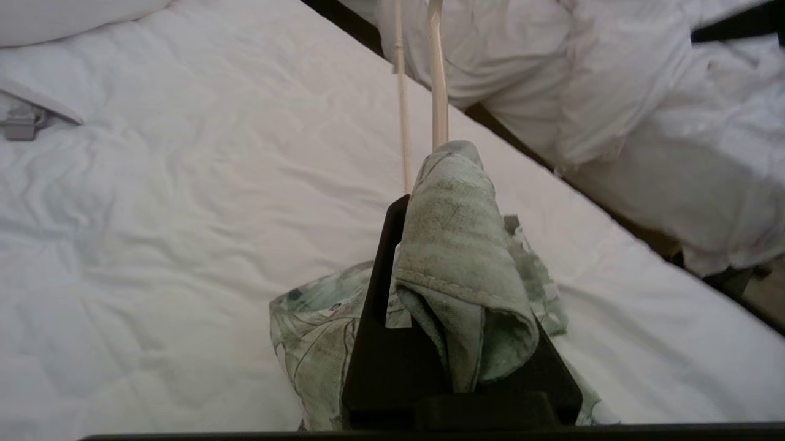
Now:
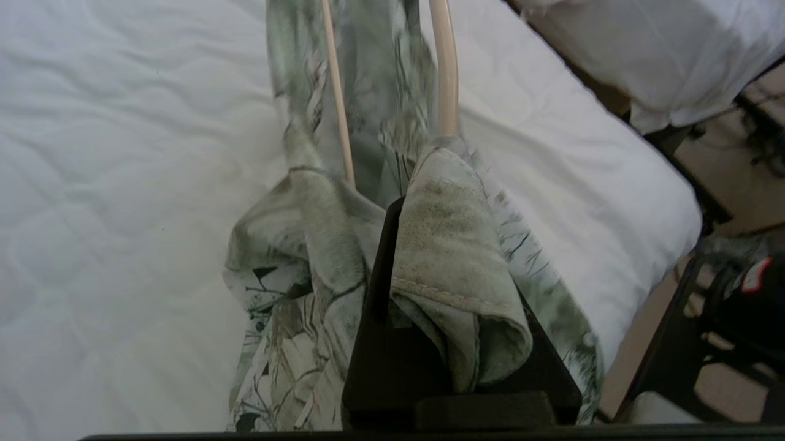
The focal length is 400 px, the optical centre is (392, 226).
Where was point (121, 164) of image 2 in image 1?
[194, 329]
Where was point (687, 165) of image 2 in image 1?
[761, 307]
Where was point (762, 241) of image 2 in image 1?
out of view
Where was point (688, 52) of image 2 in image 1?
[730, 198]
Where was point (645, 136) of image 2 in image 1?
[706, 279]
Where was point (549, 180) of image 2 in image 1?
[619, 338]
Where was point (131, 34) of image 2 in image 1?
[219, 212]
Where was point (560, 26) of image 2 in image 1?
[594, 179]
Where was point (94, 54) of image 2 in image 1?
[187, 230]
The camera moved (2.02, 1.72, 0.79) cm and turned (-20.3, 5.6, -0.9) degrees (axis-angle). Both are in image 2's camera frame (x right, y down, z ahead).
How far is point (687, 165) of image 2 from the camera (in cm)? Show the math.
In image 1: (761, 307)
Lens distortion: small
Corrected for the turn = (761, 307) rotated by (20.3, -5.6, 0.9) degrees = (691, 168)
Parallax in x = 691 - 687 = 4 px, too small to triangulate
Depth by eye ≈ 142.3 cm
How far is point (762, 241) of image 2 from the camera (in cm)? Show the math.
In image 1: out of view, so can't triangulate
Depth by eye ≈ 122.4 cm
